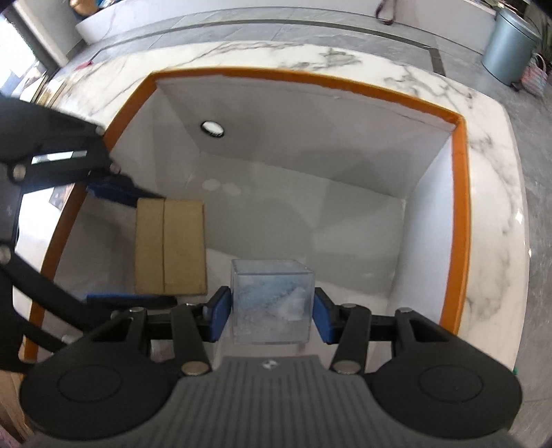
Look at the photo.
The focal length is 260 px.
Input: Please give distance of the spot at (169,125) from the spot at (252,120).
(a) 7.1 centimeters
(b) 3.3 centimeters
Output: a
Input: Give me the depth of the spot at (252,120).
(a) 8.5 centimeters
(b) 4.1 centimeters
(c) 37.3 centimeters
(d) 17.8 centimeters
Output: d
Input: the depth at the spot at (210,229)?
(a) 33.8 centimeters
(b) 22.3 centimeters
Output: b
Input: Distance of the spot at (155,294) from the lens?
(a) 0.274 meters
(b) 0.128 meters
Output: b
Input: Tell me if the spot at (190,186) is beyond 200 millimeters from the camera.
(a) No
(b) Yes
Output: b
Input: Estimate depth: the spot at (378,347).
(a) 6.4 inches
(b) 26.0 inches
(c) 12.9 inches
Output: a
